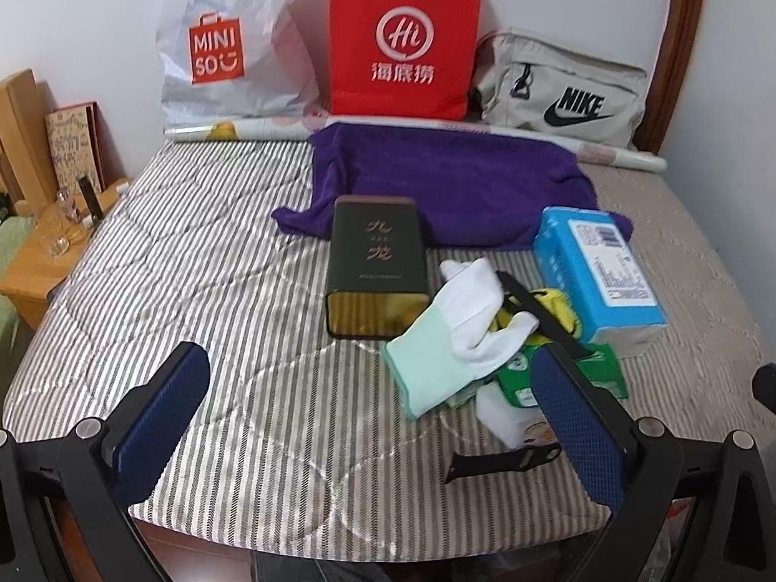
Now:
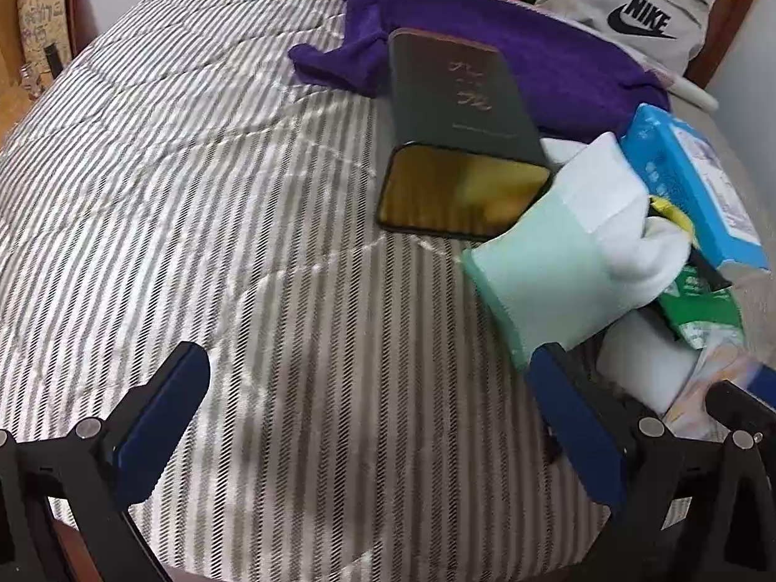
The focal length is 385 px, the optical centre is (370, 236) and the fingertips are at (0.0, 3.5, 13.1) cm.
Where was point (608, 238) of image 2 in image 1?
[457, 336]
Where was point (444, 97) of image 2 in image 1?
[359, 254]
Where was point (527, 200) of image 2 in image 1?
[420, 313]
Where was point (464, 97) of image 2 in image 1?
[373, 252]
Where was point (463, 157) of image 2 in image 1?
[372, 294]
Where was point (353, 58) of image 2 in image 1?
[313, 218]
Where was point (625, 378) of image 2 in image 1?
[490, 424]
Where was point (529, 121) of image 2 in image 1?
[423, 257]
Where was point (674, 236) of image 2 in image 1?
[513, 330]
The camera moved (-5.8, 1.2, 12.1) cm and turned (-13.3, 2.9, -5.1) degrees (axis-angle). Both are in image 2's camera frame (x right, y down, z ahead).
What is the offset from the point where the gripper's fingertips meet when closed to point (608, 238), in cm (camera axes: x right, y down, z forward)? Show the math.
In image 1: (457, 336)
Lens distortion: too large to triangulate
Depth: about 14.2 cm
Right of the camera: about 10.2 cm
Down from the camera: about 0.1 cm
Offset = (right, down, depth) - fingertips = (10.2, 0.1, 14.2) - (0.0, 3.5, 13.1) = (10.2, -3.4, 1.1) cm
Between the fingers? no
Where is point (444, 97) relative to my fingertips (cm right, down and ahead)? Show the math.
In image 1: (359, 254)
Lens distortion: small
Corrected for the turn = (359, 254) rotated by (13.3, -2.9, 5.1) degrees = (341, 162)
Shift in x = 341 - 444 = -103 px
Pixels from centre = 341 - 370 = -29 px
Depth = (focal length * move right - pixels from centre * move ahead) / shift = (385 * (-5.8) - (-29) * 12.1) / (-103) = (-2233 - (-350.9)) / (-103) = -1882.1 / (-103) = 18.3 cm
Right of the camera: about 3.7 cm
Down from the camera: about -7.0 cm
Offset = (right, down, depth) - fingertips = (3.7, -7.0, 18.3) - (0.0, 3.5, 13.1) = (3.7, -10.5, 5.2) cm
Between the fingers? no
